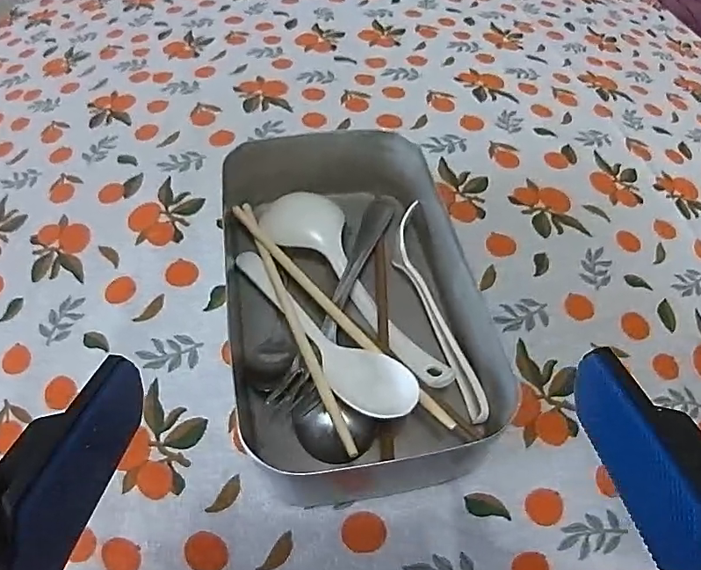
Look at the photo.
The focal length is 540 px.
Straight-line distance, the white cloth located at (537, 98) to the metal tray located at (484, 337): 30 centimetres.
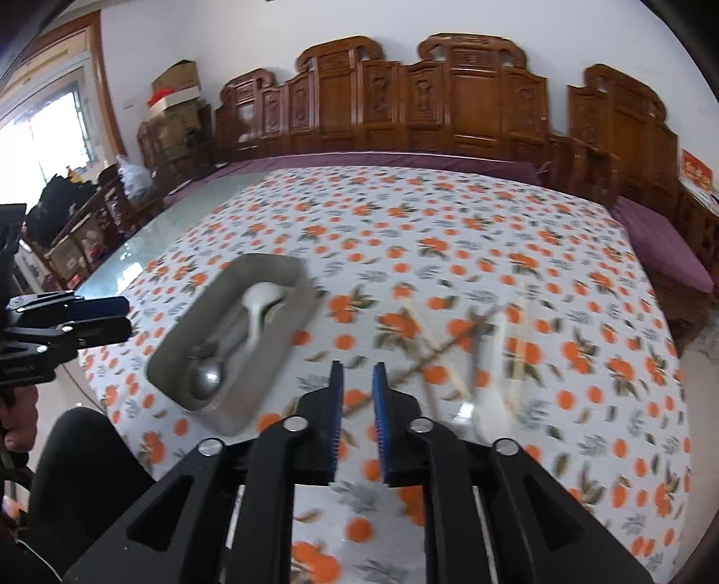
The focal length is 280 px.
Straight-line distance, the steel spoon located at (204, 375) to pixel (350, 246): 28 centimetres.
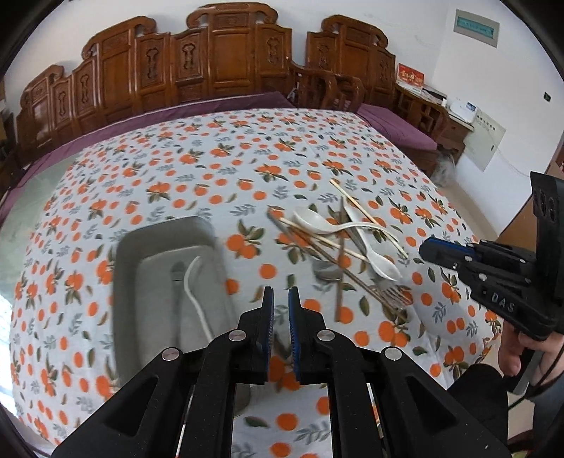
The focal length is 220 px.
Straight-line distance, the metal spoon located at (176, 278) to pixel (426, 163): 134 centimetres.
